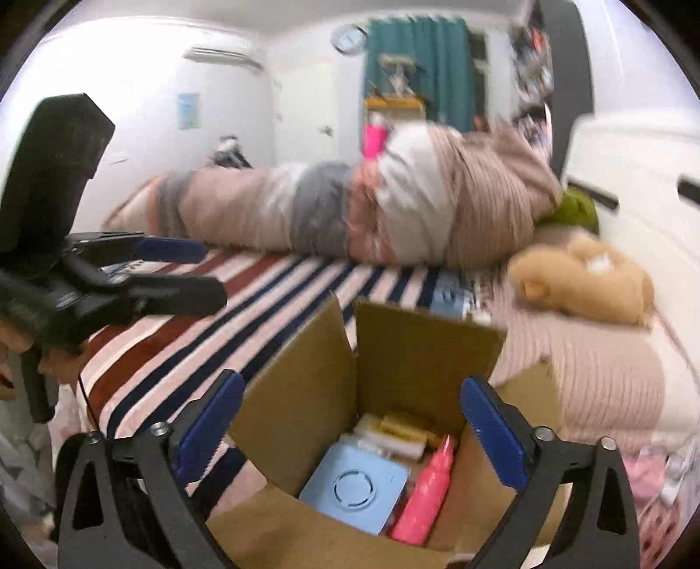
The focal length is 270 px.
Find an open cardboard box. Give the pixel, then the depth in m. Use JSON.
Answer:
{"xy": [407, 350], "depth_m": 0.235}

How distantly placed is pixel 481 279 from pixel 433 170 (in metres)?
0.291

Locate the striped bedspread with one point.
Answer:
(210, 315)

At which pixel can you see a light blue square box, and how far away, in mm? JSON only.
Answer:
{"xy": [354, 490], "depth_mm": 173}

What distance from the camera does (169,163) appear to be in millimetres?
1908

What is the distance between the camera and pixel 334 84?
8.098ft

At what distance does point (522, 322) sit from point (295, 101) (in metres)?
3.638

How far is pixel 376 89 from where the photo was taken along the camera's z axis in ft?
7.268

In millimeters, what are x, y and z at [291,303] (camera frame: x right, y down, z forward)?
(-120, 9, 547)

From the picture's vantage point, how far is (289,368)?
0.585ft

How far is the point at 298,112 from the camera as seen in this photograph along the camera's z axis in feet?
9.227

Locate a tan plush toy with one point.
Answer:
(586,276)

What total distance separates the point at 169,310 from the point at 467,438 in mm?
263

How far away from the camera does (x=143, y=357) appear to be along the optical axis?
377 millimetres

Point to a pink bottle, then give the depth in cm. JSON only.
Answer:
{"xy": [426, 495], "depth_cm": 19.2}

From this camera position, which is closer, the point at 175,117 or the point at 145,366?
the point at 145,366

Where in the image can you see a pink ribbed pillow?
[582,377]

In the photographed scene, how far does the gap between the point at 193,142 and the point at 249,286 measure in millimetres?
2537

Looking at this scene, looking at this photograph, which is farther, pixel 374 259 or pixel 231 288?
pixel 374 259

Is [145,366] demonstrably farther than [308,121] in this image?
No

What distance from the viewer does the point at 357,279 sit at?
633 millimetres

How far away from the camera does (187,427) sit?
0.067m

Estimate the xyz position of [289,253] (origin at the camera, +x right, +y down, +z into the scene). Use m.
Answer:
(-0.173, -0.130, 0.753)
